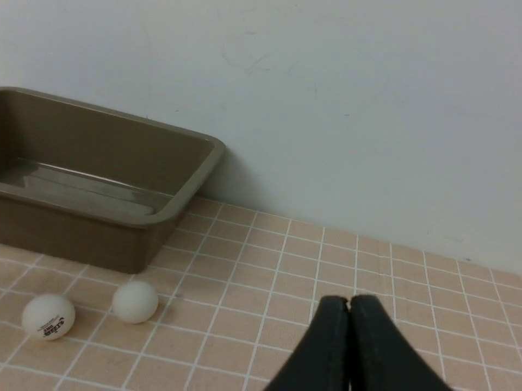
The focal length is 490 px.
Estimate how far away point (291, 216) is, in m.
0.694
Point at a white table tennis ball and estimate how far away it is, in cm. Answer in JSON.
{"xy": [48, 316], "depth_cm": 41.2}
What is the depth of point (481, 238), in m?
0.676
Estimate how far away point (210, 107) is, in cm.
62.6
